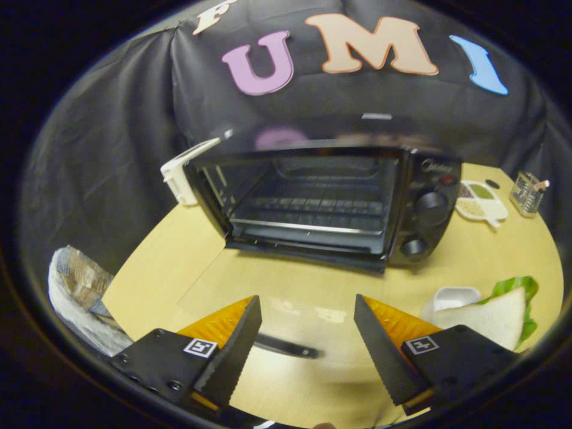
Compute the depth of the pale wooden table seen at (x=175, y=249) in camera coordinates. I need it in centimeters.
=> 40.0 centimeters.
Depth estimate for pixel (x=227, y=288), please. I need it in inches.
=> 11.4 inches.
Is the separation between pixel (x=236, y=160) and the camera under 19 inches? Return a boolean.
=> True
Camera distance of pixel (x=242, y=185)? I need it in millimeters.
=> 334 millimeters.
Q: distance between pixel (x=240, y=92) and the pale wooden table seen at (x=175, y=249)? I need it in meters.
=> 0.640 meters.
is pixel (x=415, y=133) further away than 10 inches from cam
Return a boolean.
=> False
